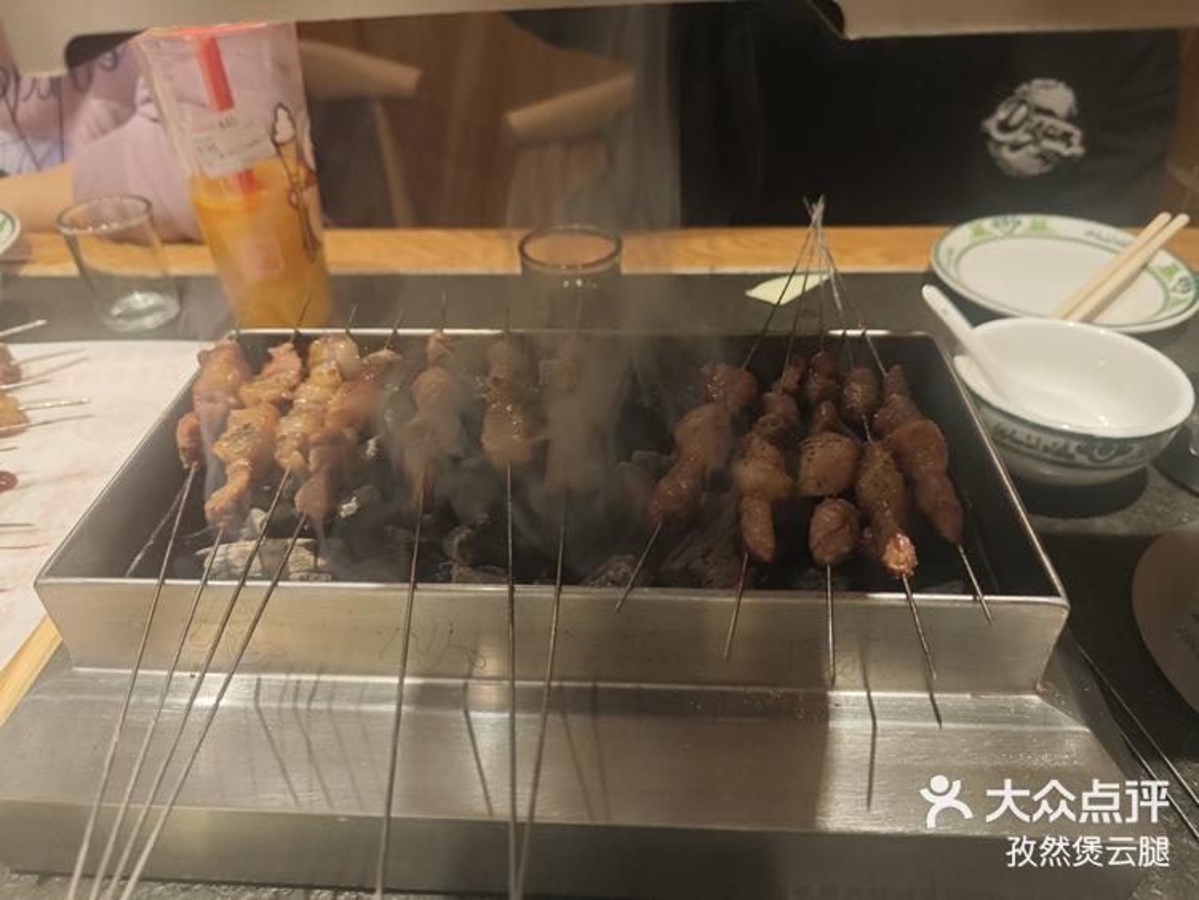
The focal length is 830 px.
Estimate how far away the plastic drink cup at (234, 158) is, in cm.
57.8
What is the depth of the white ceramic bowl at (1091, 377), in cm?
46.2
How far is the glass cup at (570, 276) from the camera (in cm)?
55.8
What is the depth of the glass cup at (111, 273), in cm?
61.9
